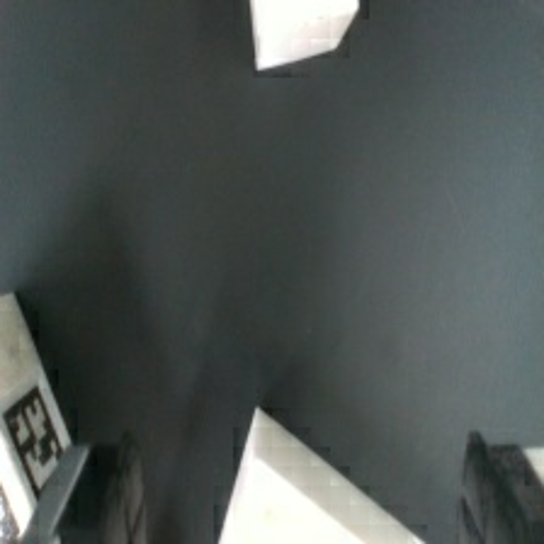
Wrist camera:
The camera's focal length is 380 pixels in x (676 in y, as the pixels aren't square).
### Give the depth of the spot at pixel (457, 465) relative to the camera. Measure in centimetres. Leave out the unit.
15.3

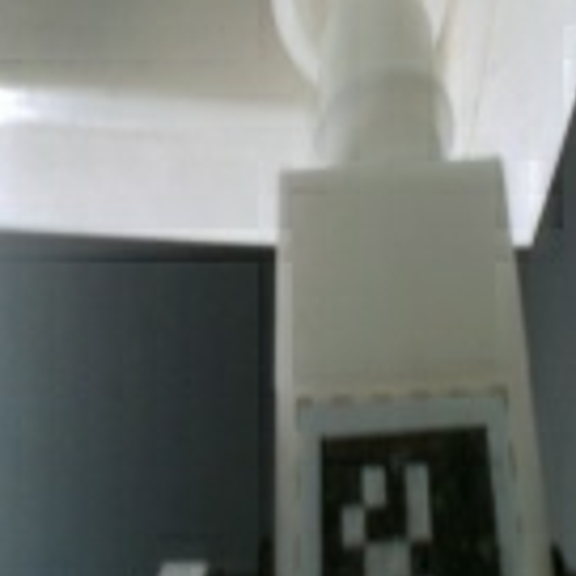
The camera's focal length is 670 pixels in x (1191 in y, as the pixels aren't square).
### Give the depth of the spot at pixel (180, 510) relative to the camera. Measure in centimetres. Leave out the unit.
30.2

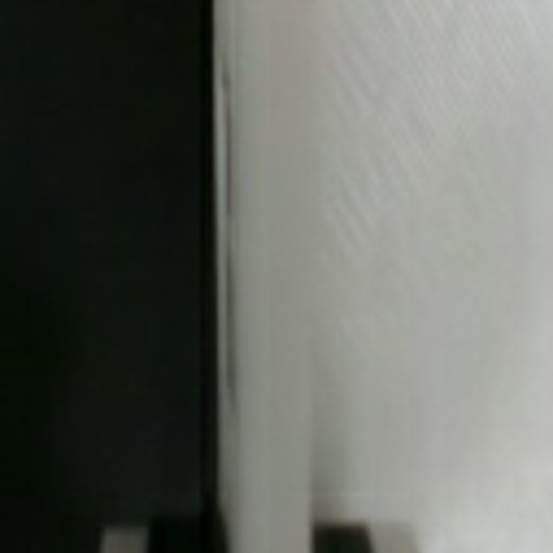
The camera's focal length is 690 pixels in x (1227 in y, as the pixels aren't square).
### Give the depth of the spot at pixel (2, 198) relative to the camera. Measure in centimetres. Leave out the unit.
14.4

